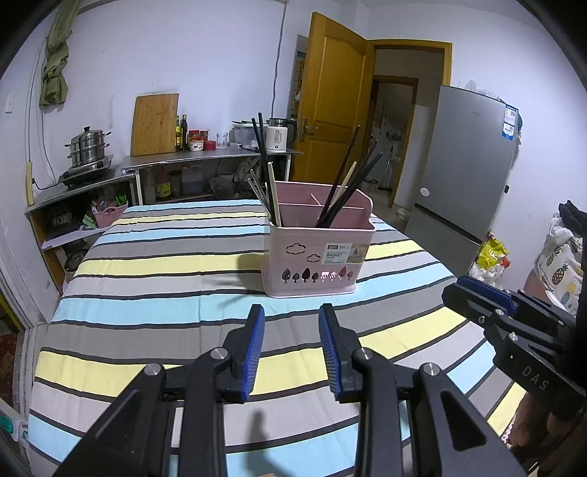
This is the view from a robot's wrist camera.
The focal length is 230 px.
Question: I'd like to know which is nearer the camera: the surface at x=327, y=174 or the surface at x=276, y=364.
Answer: surface at x=276, y=364

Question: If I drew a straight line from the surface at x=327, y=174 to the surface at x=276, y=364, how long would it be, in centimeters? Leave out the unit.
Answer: 191

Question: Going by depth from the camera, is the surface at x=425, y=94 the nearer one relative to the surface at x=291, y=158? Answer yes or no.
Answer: No

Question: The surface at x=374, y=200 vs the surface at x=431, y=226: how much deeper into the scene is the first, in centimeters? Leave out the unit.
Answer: 213

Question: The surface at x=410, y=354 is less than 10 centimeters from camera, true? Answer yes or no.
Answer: No

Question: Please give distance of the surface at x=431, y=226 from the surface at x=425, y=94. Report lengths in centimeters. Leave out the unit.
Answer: 233

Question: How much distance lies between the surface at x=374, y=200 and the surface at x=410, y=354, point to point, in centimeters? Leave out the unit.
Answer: 333

